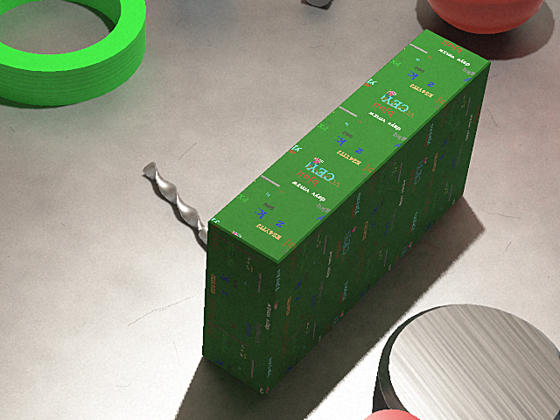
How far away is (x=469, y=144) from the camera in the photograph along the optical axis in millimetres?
772

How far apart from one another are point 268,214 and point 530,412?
0.140 metres

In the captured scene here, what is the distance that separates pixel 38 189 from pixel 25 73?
0.222ft

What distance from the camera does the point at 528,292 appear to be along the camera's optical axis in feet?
2.494

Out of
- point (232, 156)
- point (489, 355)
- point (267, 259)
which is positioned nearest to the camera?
point (267, 259)

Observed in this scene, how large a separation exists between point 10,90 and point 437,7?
23.9 centimetres

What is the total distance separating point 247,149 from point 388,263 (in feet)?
0.353

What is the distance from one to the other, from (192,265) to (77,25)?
190 mm

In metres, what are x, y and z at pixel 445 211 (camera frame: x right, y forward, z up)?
(0.084, 0.792, -0.001)

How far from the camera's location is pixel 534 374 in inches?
26.79

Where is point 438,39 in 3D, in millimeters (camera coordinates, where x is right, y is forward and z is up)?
(76, 746, 81)

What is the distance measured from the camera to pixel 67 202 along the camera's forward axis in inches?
30.79

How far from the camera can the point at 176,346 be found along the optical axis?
28.47 inches

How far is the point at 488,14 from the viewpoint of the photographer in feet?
2.812

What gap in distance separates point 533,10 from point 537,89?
0.145ft

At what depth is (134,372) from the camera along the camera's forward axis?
2.333 ft

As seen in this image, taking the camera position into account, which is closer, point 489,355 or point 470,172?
point 489,355

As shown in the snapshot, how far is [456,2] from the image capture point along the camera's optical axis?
85.8 cm

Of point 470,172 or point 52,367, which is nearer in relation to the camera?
point 52,367

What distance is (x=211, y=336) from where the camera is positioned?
2.314 ft

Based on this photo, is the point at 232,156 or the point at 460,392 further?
the point at 232,156

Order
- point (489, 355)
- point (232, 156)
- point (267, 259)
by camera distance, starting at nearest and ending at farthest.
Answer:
point (267, 259), point (489, 355), point (232, 156)

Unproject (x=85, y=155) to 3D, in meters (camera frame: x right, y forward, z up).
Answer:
(-0.100, 0.806, 0.028)
